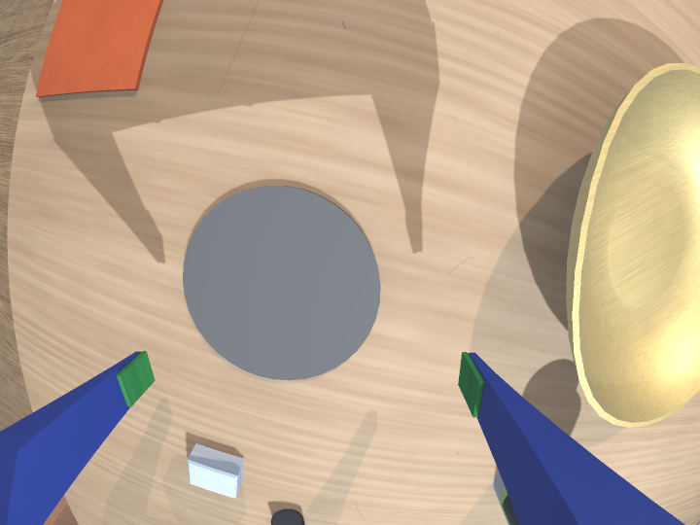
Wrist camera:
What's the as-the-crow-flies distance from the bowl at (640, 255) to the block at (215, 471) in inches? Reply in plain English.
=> The distance is about 10.1 inches.
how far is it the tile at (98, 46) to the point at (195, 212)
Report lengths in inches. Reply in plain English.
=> It's about 4.3 inches.
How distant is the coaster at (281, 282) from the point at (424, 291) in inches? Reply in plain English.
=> ~2.4 inches
